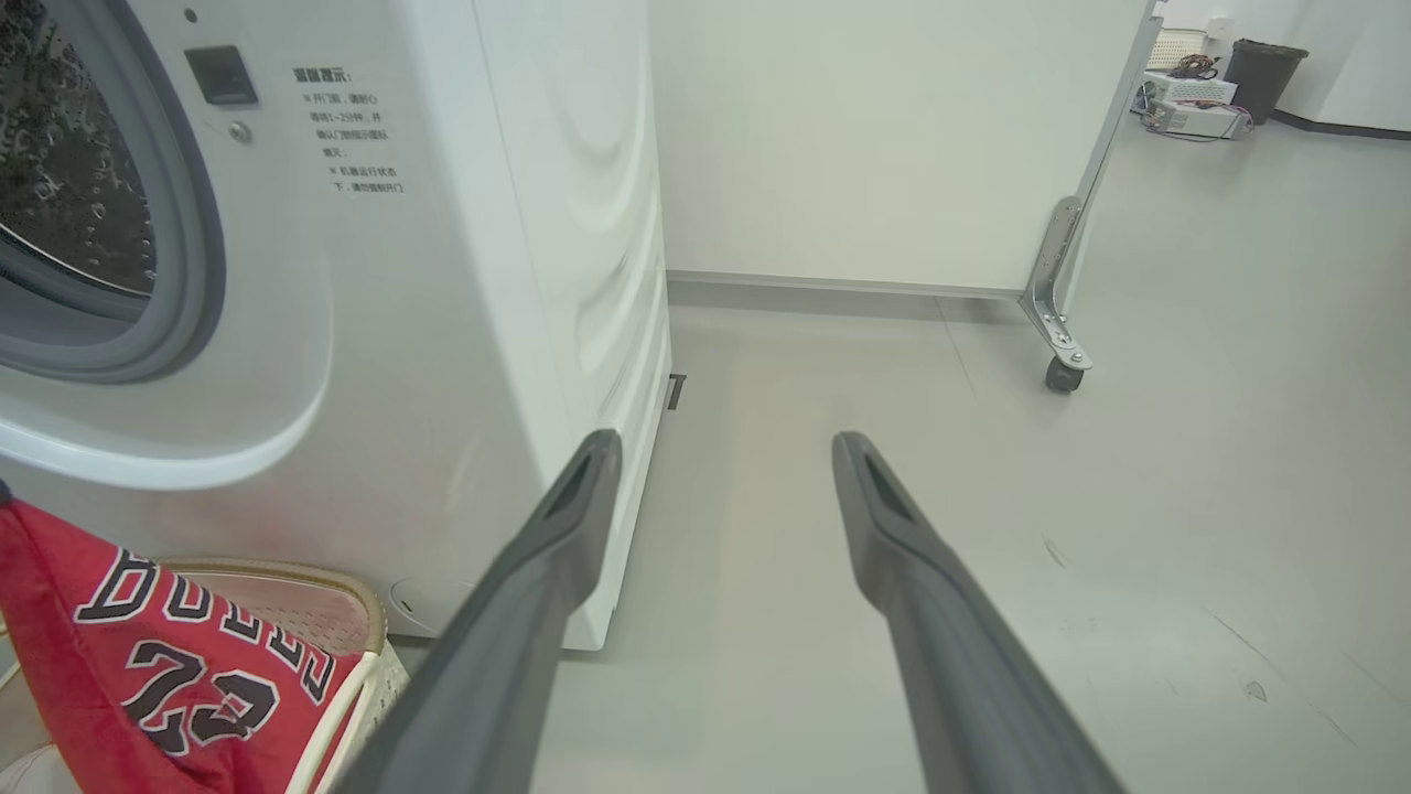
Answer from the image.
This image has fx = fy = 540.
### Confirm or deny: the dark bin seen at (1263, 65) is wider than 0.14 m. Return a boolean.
True

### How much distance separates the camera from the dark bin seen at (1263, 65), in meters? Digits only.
1.97

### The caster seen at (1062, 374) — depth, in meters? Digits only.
0.77

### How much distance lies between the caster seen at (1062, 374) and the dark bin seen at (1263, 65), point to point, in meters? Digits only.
2.41

